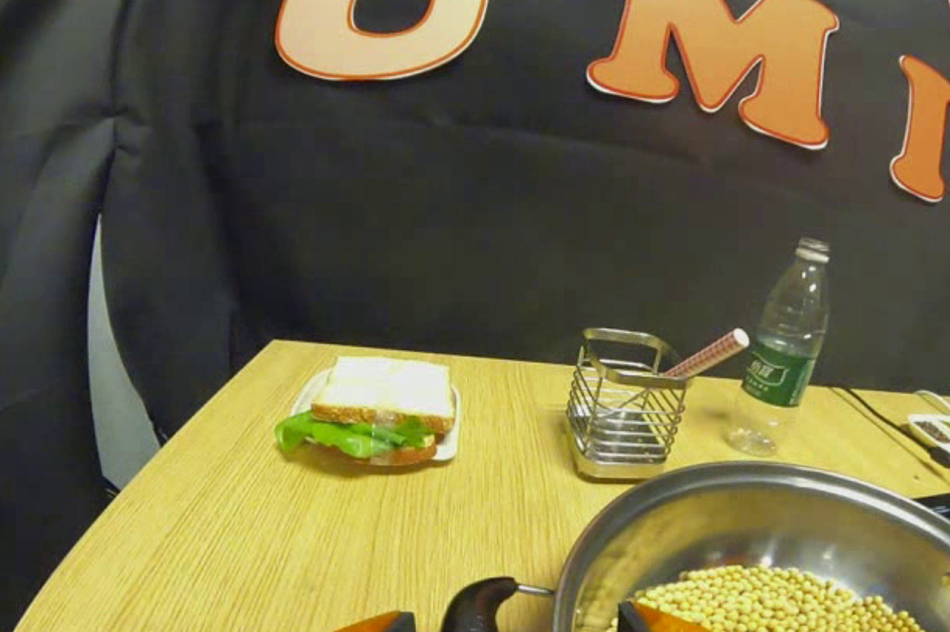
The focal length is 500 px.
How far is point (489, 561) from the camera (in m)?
0.276
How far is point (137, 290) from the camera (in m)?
0.570
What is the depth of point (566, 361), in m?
0.704
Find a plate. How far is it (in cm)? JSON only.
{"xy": [447, 439], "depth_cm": 38.1}
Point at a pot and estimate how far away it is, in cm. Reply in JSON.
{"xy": [752, 514], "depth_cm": 27.0}
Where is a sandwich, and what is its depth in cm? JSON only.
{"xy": [379, 416], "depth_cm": 34.2}
